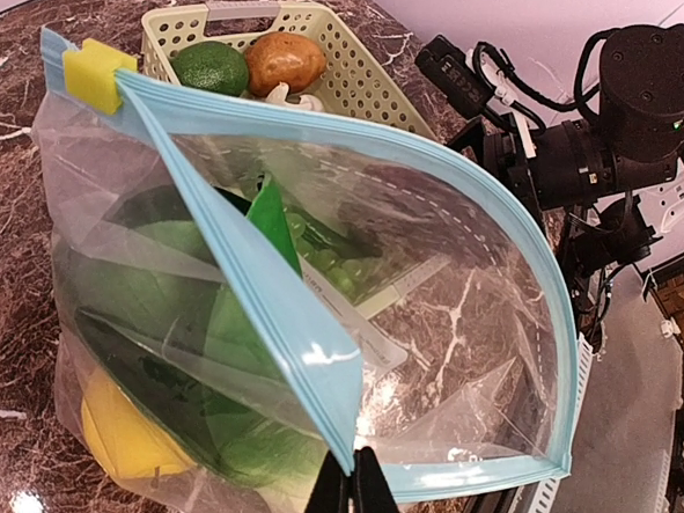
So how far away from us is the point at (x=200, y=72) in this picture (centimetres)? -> 29.0
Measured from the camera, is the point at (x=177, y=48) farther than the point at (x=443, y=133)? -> No.
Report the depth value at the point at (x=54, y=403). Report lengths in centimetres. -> 19.8
